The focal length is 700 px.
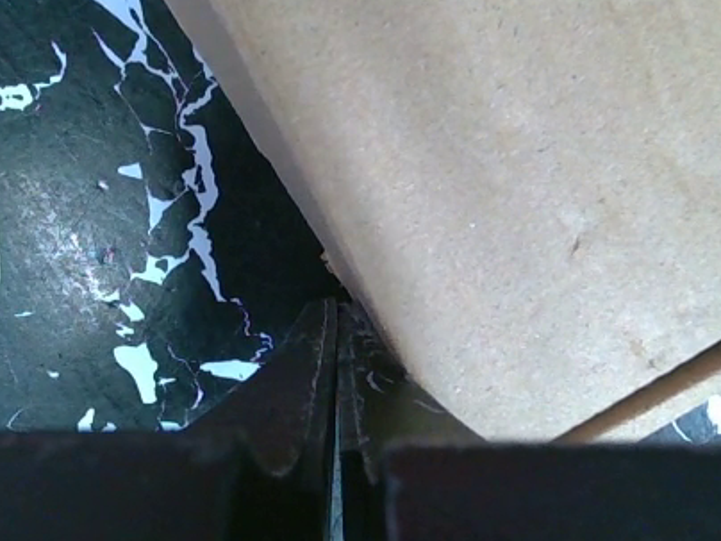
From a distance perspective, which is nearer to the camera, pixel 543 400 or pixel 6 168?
pixel 543 400

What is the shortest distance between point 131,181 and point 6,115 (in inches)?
1.03

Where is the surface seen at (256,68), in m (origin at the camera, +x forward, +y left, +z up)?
(0.089, 0.014, 0.026)

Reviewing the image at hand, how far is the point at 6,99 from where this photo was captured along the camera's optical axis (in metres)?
0.129

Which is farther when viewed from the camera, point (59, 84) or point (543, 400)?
point (59, 84)

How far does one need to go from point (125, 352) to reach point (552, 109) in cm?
10.0

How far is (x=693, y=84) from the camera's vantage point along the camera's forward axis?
0.098 metres

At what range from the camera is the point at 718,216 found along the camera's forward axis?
0.104 meters

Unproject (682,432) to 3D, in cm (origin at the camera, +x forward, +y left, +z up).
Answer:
(18.0, -8.2, -4.1)

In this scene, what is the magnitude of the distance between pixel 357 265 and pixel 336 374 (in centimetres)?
1.7

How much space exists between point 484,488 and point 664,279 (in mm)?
84

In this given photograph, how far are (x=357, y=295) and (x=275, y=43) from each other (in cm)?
4.0

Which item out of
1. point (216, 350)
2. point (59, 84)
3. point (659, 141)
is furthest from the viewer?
point (216, 350)

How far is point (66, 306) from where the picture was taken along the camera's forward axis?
142 millimetres

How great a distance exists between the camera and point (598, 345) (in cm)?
10.7

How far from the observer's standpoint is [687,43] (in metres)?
0.096

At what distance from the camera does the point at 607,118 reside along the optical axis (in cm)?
9.7

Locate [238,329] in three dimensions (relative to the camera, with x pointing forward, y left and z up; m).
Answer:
(0.150, 0.026, -0.012)

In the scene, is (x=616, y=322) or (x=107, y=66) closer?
(x=616, y=322)

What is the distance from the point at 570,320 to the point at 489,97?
0.036 m

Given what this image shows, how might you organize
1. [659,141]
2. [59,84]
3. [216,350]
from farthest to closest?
[216,350] > [59,84] > [659,141]

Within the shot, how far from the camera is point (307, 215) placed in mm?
108

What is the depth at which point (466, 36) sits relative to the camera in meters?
0.091
